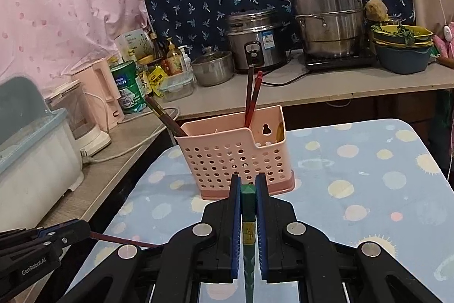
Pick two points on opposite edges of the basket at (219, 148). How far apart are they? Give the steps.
Physical span ~ 18.0 cm
Edge pixels: (188, 166), (287, 147)
Span in the image = sqrt((287 - 188)**2 + (166 - 147)**2) = 101 px
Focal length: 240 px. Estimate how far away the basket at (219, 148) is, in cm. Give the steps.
Depth = focal length * physical span / span in the image = 240 * 18.0 / 101 = 42.8 cm
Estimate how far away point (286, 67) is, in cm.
100.7
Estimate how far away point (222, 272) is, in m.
0.06
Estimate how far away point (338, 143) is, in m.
0.52
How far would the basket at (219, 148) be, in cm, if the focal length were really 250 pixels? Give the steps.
Depth = focal length * physical span / span in the image = 250 * 18.0 / 101 = 44.6 cm
